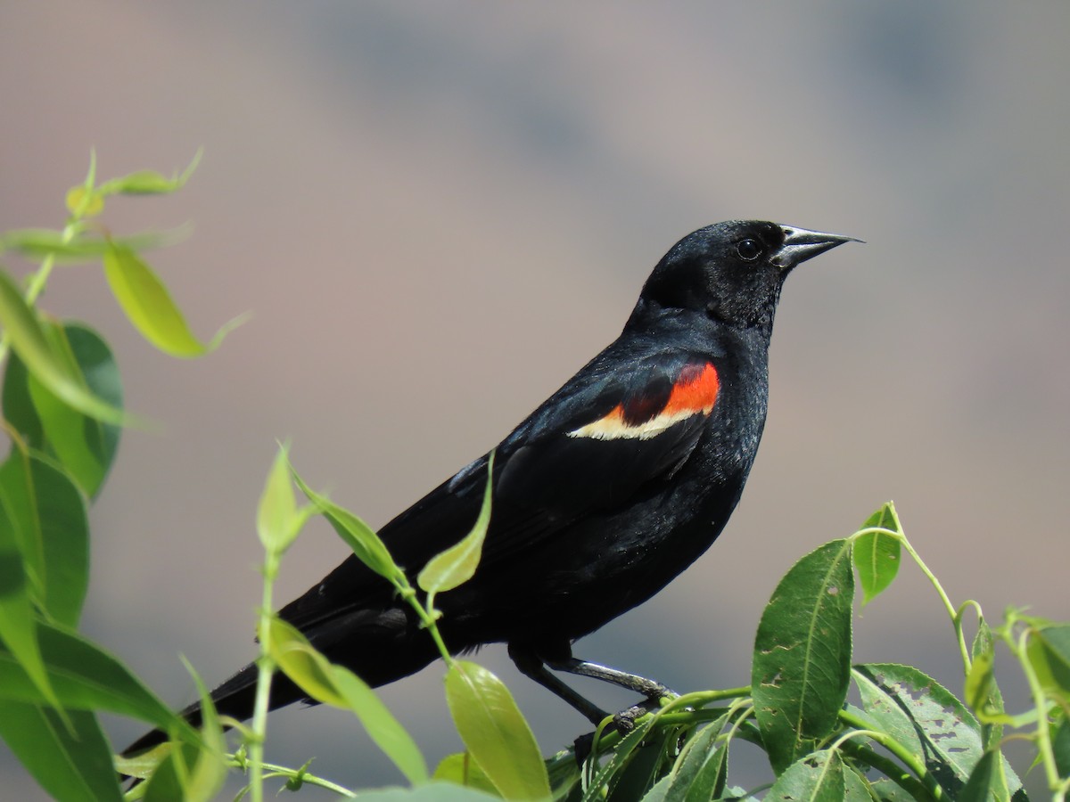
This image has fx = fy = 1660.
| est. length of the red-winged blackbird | 8.1 inches |
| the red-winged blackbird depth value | 15.3 inches |
